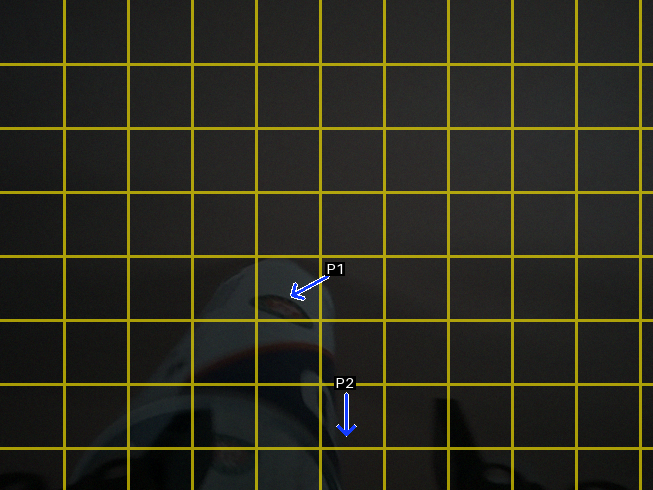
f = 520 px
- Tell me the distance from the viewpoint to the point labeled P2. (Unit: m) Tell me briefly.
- Around 0.359 metres.
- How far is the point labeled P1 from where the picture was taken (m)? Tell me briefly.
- 0.250 metres from the camera.
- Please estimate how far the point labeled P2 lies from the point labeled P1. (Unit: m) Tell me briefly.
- Just about 0.155 metres.
